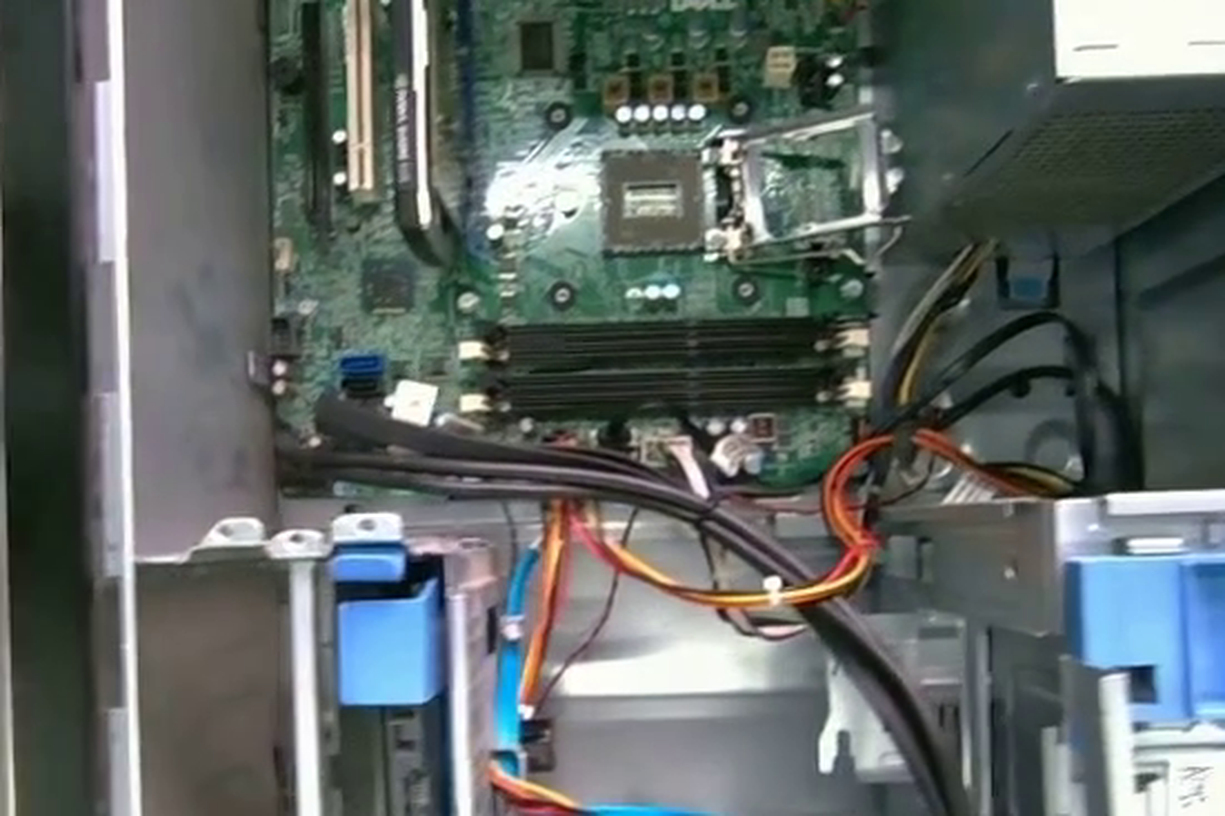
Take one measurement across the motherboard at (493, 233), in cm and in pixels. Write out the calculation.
Physical size ≈ 24.3 cm
Opposite edges: (274, 233), (874, 233)
Size in pixels = 874 - 274 = 600 px
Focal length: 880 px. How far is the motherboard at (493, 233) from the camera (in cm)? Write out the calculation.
Distance = focal length × physical size / size in pixels = 880 × 24.3 / 600 = 35.6 cm
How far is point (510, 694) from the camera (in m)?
0.296
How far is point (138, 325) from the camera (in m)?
0.265
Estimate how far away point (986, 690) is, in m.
0.257
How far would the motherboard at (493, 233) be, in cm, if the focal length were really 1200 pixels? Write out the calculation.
Distance = focal length × physical size / size in pixels = 1200 × 24.3 / 600 = 48.6 cm
